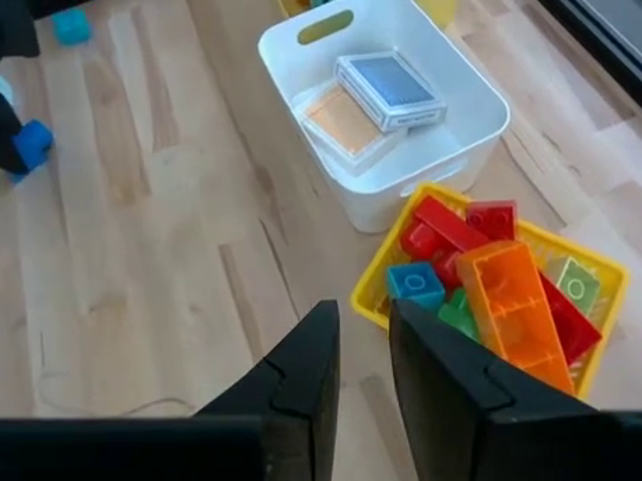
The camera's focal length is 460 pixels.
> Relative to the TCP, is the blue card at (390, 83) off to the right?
Yep
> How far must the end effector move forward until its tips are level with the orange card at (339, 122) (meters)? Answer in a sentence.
That'd be 0.333 m.
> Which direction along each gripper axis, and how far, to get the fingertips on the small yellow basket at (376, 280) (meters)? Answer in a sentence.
In the end effector's frame, the offset from the fingertips to the small yellow basket at (376, 280) is 0.023 m to the right, 0.077 m down and 0.194 m forward.
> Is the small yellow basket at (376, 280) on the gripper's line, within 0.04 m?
Nope
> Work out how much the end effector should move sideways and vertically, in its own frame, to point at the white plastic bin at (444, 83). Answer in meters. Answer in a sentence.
In the end effector's frame, pointing the fingers straight at the white plastic bin at (444, 83) calls for a shift of 0.090 m to the right and 0.051 m up.
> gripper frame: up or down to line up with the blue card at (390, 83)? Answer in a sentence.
In the gripper's frame, pointing straight at the blue card at (390, 83) requires the gripper to move up.
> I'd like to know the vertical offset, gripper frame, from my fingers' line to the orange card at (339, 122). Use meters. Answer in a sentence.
Jog 0.017 m up.
